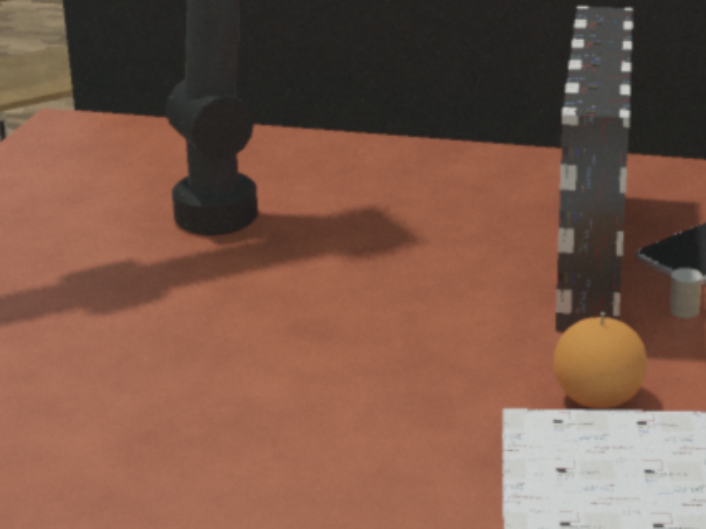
I want the one farther from the camera, point column 617, row 106 or point column 101, row 156.
A: point column 617, row 106 B: point column 101, row 156
B

How far off is point column 690, row 491 from whoever took this picture?
A: 1.00 metres B: 2.08 metres
A

Would point column 387, row 116 be more than 3 metres from the camera in this shot?
A: No B: Yes
A

Tell me how far into the scene point column 147, row 311 sits, measured from the camera.
A: 1.29 metres B: 2.74 metres
A

I'd like to know the distance between point column 541, row 142 and point column 690, row 491.
A: 0.41 metres B: 0.75 metres
B

How much extra depth does point column 541, row 142 have over point column 650, row 417?
A: 0.61 metres B: 0.87 metres
A

What is the true 3D distance from point column 387, row 116 to point column 617, row 106?
A: 0.59 metres B: 1.24 metres C: 0.28 metres D: 2.63 metres
A

